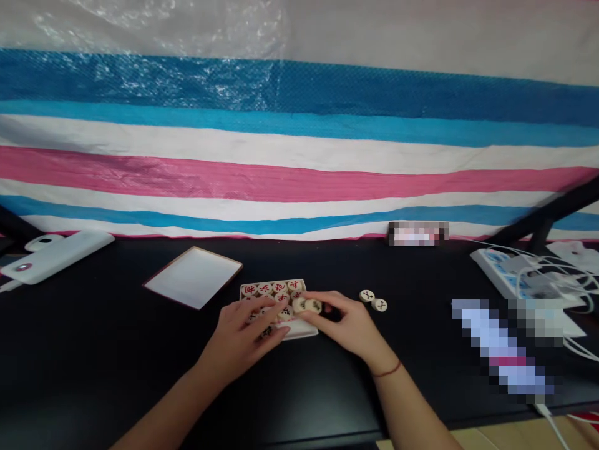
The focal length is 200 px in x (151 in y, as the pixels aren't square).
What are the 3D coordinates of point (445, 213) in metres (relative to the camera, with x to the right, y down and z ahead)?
(0.346, -0.037, 0.479)

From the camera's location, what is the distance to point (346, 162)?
0.874 feet

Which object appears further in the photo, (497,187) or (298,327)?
(497,187)

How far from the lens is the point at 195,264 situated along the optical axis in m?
0.382

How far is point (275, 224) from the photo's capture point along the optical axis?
0.371 meters

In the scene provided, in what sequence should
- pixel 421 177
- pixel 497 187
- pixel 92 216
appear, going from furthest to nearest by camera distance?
pixel 497 187 > pixel 92 216 > pixel 421 177

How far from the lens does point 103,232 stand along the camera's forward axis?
1.332ft

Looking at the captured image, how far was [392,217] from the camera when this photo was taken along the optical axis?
0.472m

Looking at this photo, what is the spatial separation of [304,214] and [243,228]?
126mm

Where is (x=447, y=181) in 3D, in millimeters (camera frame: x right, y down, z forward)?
(254, -100, 345)

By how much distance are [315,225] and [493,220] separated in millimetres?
472

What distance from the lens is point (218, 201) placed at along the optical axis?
31.0 cm

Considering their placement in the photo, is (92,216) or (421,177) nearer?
(421,177)

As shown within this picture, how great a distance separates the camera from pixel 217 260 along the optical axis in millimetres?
393

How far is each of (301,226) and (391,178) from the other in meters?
0.194

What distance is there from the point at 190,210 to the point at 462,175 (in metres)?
0.458

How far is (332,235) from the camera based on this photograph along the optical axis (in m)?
0.498

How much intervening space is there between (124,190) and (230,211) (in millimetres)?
151

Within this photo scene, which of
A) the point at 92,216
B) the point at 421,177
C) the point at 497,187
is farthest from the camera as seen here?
the point at 497,187

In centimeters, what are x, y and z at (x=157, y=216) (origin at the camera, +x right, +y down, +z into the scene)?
(-25.6, -2.1, 34.6)

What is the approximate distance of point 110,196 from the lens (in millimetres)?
290

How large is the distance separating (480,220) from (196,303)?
0.682 m
